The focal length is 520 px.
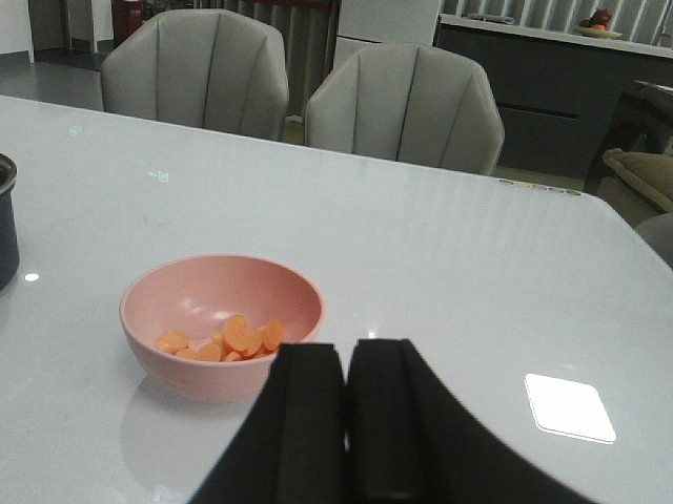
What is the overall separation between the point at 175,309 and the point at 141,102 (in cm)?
114.5

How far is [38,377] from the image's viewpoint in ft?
1.144

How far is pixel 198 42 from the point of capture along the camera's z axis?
140.5 centimetres

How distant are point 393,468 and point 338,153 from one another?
34.24 inches

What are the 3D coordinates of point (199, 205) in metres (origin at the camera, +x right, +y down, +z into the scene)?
(-0.165, -0.043, 0.639)

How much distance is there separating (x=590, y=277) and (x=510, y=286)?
4.63 inches

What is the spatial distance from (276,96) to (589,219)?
813mm

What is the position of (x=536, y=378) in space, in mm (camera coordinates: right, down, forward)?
(165, 113, 424)

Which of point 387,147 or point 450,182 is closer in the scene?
point 450,182

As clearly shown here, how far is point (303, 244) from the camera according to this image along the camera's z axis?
1.912ft

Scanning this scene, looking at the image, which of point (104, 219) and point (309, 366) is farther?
point (104, 219)

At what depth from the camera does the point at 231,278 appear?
416 millimetres

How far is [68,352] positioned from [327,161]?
57.5cm

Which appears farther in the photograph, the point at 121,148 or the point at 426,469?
the point at 121,148

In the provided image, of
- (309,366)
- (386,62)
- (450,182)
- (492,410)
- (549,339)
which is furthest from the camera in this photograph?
(386,62)

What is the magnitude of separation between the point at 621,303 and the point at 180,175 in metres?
0.569

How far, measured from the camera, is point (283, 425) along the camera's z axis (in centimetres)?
8.3

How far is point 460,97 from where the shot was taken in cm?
130.3

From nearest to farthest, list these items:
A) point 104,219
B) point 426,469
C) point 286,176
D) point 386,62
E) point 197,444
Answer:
point 426,469, point 197,444, point 104,219, point 286,176, point 386,62

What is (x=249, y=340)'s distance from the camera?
384 millimetres

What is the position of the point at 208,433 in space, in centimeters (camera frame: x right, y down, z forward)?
(-7.8, 12.1, 32.6)

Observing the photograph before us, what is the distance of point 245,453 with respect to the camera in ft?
0.253

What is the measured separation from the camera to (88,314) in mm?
416
